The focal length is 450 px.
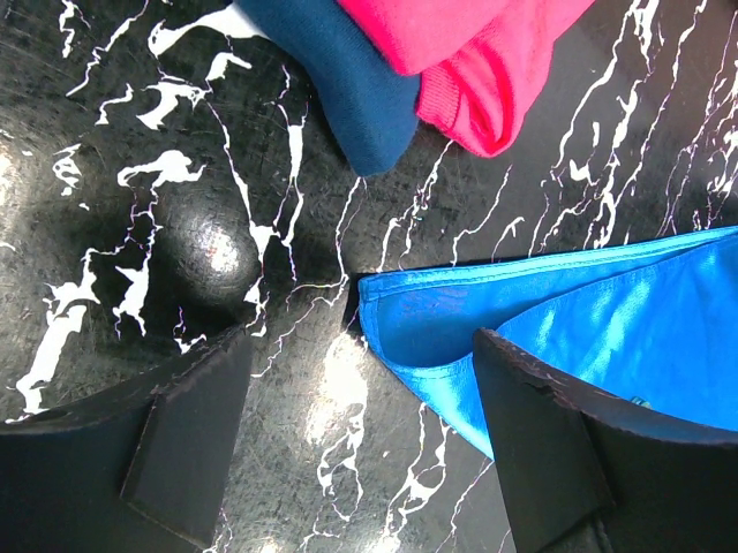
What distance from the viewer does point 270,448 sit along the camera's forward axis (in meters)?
0.171

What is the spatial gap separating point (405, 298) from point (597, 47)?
14.7cm

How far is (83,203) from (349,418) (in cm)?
12.3

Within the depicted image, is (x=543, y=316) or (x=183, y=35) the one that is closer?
(x=183, y=35)

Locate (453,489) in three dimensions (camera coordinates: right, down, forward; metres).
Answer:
(0.043, 0.107, 0.230)

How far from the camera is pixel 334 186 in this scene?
15.8 centimetres

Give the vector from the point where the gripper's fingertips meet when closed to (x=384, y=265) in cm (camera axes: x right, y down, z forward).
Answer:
(0.7, -2.5, 2.7)

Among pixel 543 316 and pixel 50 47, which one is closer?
pixel 50 47

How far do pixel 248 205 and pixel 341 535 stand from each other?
0.151 metres

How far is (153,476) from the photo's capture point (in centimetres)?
7.9

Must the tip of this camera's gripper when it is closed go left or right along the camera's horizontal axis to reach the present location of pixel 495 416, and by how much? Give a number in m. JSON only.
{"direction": "right", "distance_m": 0.037}

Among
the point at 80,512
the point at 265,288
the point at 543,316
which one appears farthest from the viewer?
the point at 543,316

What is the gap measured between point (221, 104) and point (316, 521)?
0.167 m

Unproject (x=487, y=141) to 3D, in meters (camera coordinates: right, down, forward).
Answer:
(0.046, -0.055, 0.175)

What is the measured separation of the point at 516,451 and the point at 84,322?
12.4cm

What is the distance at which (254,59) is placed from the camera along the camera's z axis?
135mm

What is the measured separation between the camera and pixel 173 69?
0.125 meters

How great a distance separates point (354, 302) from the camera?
0.174 meters

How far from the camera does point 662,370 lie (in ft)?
1.004

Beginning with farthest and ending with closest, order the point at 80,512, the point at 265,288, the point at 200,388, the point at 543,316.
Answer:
1. the point at 543,316
2. the point at 265,288
3. the point at 200,388
4. the point at 80,512

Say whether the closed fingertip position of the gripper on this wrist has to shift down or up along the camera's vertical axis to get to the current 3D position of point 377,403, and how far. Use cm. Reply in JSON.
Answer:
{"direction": "down", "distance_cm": 3.3}

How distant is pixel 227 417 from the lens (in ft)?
0.395

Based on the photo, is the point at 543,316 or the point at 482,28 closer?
the point at 482,28

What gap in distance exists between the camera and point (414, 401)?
0.202 meters

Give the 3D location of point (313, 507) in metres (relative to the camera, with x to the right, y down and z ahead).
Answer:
(-0.024, 0.095, 0.188)

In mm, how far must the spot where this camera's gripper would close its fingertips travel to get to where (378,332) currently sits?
29

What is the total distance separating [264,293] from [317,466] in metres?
0.079
